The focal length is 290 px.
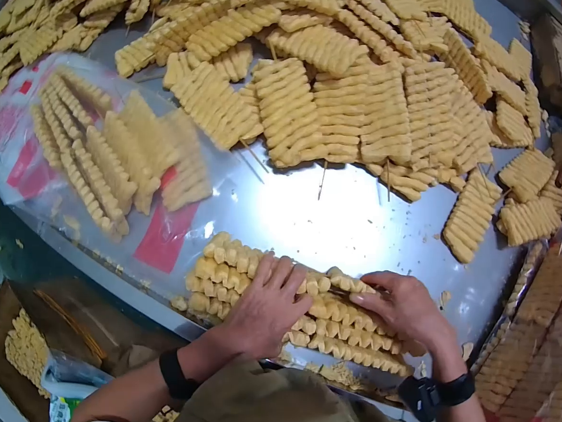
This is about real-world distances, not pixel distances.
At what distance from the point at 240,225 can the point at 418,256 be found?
0.954 feet

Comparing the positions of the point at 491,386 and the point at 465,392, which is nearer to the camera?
the point at 465,392

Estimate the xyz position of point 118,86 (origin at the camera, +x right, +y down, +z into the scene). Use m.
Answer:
(-0.297, -0.234, 0.444)

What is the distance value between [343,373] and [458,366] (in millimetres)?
194

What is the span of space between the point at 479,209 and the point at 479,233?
4.4cm

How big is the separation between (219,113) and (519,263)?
629mm

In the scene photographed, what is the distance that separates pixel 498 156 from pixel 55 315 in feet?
4.437

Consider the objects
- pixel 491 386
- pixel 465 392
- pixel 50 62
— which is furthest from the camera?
pixel 50 62

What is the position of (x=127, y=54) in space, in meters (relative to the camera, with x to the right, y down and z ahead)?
(-0.296, -0.311, 0.456)

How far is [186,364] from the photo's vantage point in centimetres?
26.8

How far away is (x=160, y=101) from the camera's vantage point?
440 mm

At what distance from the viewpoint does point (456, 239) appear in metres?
0.428

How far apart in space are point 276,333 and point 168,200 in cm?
24.9

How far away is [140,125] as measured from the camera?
16.04 inches

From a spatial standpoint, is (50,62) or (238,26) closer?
(238,26)

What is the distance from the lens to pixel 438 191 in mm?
453

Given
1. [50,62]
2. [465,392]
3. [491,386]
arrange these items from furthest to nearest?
[50,62], [491,386], [465,392]

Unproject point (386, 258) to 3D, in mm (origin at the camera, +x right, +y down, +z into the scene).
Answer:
(167, 73, 437)

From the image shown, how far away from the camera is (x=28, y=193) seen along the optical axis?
39.7cm

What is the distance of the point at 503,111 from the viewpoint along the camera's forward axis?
0.433 m

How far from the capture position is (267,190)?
44.0cm

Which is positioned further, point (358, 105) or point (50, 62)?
point (50, 62)

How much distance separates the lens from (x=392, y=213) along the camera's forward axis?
0.448 metres
